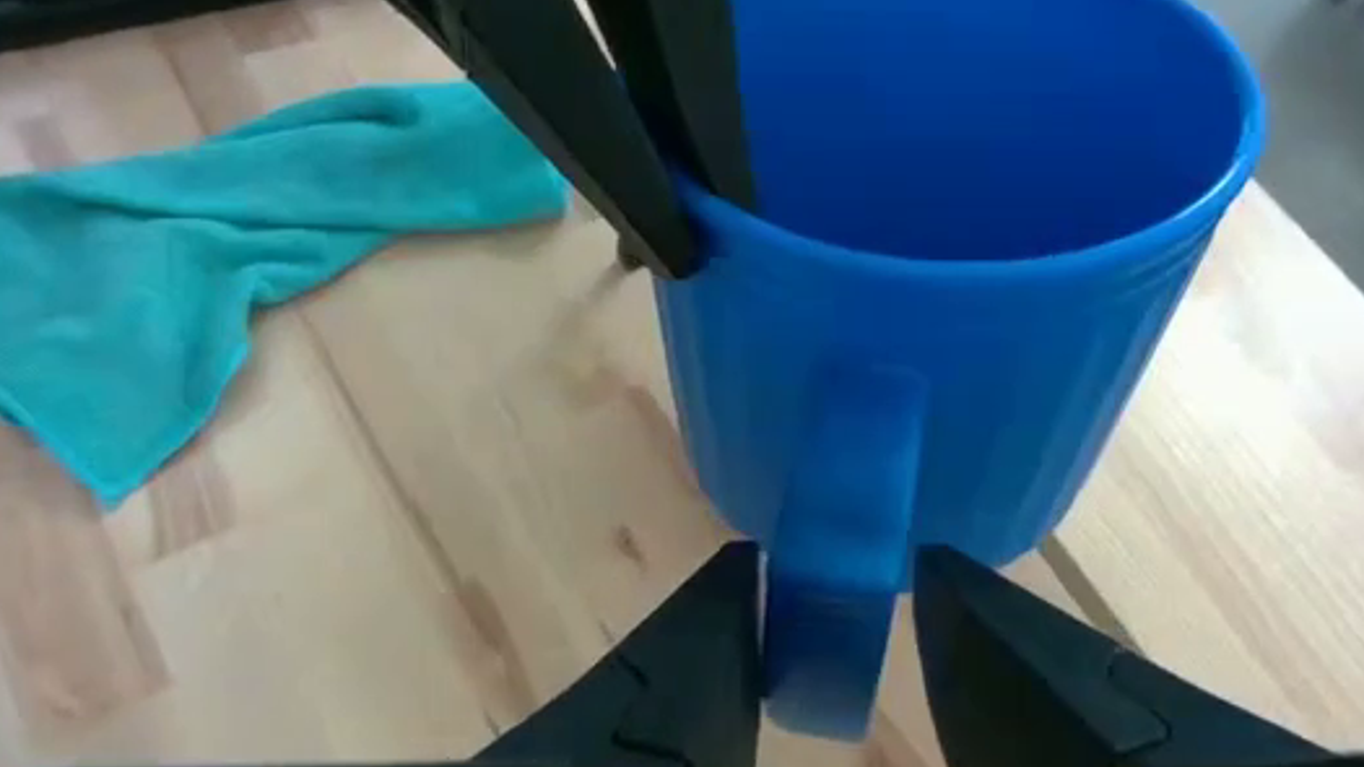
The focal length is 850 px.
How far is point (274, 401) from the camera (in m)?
0.36
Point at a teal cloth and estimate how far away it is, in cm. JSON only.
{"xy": [120, 256], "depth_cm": 35.8}
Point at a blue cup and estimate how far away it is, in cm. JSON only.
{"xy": [1009, 120], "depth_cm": 14.5}
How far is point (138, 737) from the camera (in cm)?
29.9
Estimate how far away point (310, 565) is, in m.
0.34
